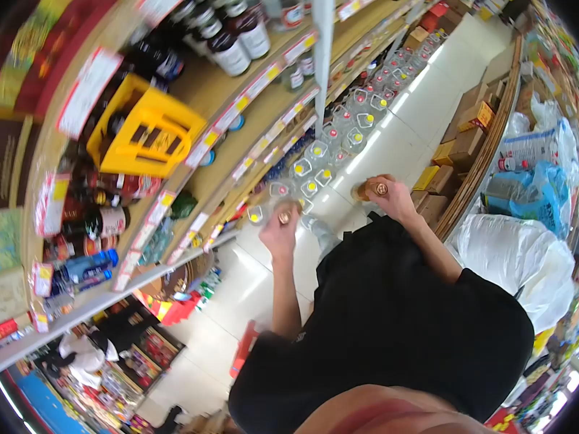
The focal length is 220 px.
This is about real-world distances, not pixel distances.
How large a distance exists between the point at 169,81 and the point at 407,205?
61.4 cm

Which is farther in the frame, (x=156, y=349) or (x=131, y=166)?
(x=156, y=349)

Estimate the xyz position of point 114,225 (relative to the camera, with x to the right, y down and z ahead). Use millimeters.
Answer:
(-379, 18, 371)

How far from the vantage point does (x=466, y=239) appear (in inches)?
28.90

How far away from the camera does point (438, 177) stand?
3.948 feet

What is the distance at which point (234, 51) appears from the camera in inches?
11.27

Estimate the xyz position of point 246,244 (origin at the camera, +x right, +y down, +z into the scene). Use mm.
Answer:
(-319, 204, 1629)

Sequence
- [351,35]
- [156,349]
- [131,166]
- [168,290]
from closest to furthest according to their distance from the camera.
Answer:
1. [131,166]
2. [351,35]
3. [168,290]
4. [156,349]

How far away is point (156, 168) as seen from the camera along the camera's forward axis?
346mm

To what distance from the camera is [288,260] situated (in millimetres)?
545

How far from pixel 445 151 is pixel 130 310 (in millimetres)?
3108

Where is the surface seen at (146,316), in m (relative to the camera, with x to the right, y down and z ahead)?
(-1.422, 1.002, 1.721)

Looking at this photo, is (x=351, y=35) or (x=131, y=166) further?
(x=351, y=35)

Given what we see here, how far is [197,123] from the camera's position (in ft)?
1.179

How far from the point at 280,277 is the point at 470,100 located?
6.050 feet

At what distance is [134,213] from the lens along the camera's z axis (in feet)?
1.387

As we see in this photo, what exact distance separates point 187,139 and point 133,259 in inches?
13.36

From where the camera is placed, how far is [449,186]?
3.551 ft

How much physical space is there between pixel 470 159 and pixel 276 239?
4.109 feet

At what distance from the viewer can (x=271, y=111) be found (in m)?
0.649

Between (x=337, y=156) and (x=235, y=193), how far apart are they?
73.2 centimetres

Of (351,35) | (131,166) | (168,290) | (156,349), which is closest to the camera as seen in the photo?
(131,166)

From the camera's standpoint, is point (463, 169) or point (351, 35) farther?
point (463, 169)
